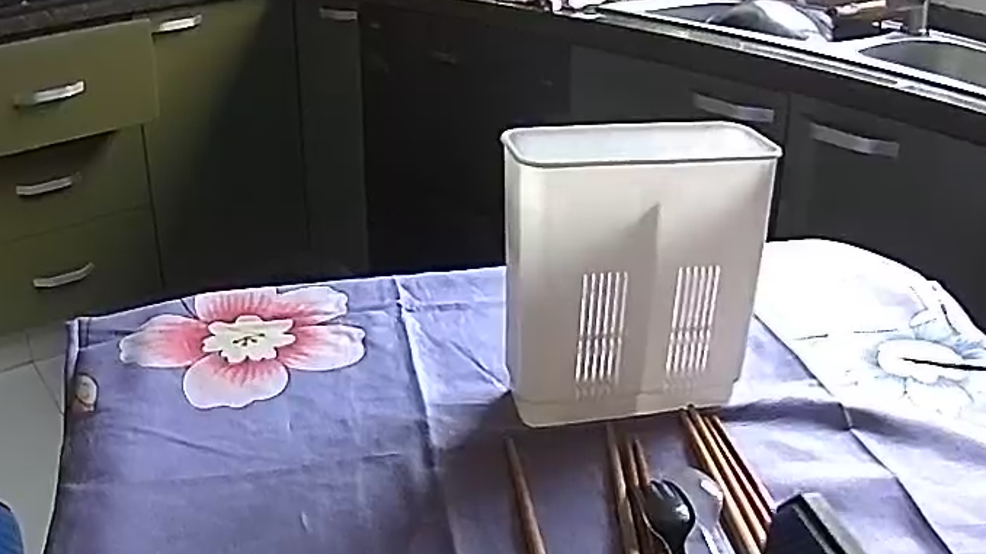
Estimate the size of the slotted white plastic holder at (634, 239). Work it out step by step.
Real span ~ 16.7 cm
Opposite edges: (641, 123), (645, 413)
Span in the image = sqrt((645 - 641)**2 + (413 - 123)**2) = 290 px
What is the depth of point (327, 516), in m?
0.439
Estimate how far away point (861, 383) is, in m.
0.518
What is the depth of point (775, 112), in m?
1.081
